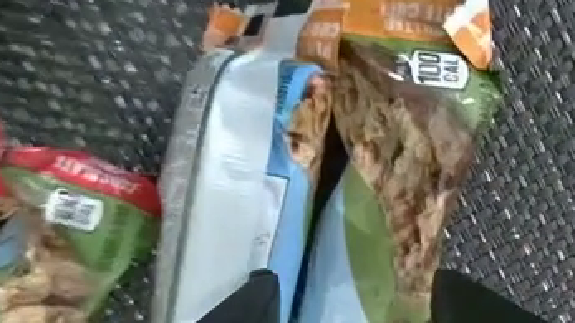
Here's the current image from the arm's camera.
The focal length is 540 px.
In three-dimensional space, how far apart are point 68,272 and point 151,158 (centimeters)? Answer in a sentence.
Point 151,158 lies at a distance from point 68,272 of about 3.2 centimetres.
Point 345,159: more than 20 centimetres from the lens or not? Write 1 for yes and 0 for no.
0
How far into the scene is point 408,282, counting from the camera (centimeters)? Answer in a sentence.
The z-distance from the camera to point 408,282 is 10.8 centimetres.
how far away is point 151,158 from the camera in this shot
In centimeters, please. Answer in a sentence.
The estimated depth of point 151,158 from the camera is 13.1 centimetres.
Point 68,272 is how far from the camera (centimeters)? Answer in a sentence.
The range from the camera to point 68,272 is 11.6 centimetres.
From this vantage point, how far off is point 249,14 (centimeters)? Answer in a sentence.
Looking through the camera, point 249,14 is about 11.6 centimetres away.
